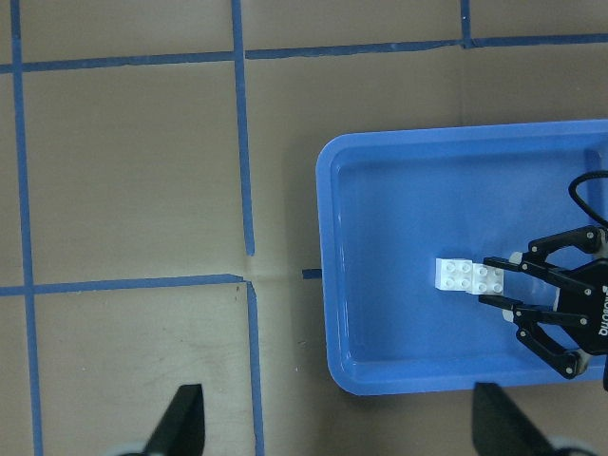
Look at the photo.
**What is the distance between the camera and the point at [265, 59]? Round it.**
It's 19in away.

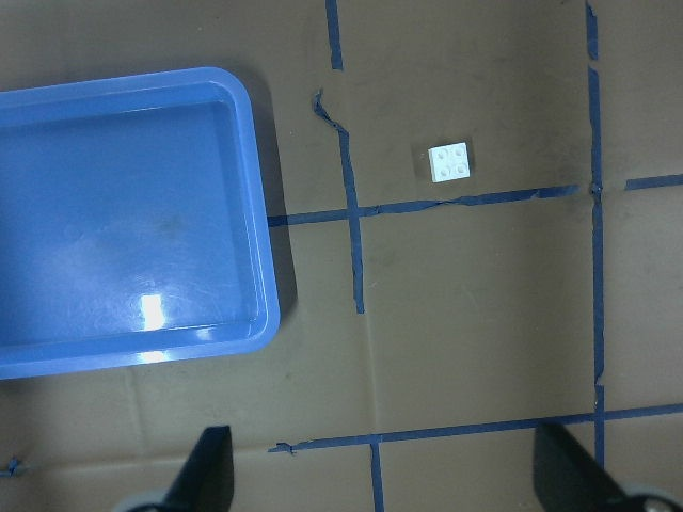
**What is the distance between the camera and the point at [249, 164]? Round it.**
It's 18in away.

